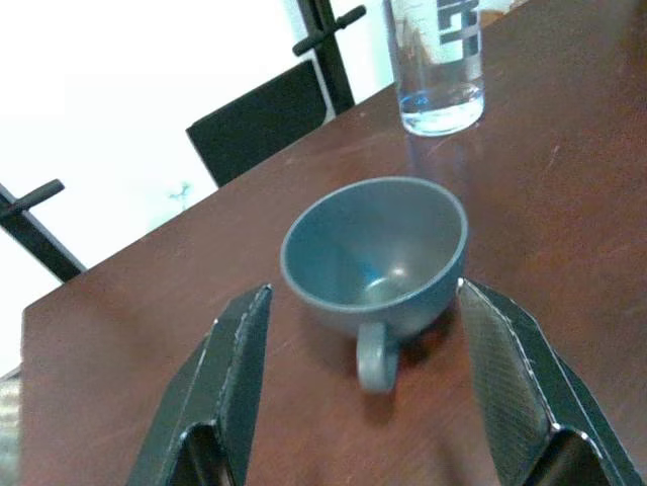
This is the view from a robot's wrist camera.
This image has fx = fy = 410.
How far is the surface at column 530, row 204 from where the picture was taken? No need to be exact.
29 centimetres.
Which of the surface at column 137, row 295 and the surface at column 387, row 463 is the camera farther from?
The surface at column 137, row 295.
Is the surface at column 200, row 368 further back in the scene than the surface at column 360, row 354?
No.
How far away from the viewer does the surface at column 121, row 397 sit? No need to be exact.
28 centimetres.
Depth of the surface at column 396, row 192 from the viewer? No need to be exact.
24 centimetres.
